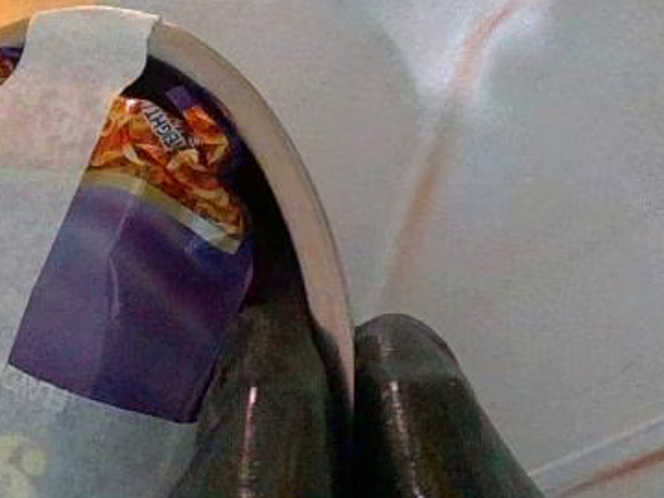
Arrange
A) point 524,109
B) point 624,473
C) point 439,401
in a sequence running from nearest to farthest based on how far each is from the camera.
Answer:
point 439,401 → point 624,473 → point 524,109

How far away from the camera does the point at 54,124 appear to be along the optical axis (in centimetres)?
11.5

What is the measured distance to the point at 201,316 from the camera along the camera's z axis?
0.345 feet

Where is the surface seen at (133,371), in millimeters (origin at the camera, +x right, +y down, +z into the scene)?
(-28, 17, 101)

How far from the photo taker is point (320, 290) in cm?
9.0

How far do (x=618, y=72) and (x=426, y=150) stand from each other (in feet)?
0.11

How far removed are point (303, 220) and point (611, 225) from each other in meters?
0.05

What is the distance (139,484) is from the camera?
99 mm

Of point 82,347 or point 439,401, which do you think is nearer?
point 439,401

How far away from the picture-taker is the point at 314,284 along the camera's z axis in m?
0.09

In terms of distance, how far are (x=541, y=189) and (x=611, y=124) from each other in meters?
0.01

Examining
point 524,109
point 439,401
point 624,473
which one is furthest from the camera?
point 524,109

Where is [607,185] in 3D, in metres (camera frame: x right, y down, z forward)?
(0.041, -0.009, 0.116)

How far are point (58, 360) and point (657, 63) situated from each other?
100 mm

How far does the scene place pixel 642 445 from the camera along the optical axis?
3.91 inches

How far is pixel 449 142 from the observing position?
134 millimetres

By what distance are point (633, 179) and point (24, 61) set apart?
0.10 m

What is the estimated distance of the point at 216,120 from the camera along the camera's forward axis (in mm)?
114

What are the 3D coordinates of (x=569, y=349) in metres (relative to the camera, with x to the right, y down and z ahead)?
(0.034, 0.015, 0.109)

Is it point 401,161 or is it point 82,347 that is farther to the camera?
point 401,161

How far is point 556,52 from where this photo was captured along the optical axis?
5.11 inches

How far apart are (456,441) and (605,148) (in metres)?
0.07
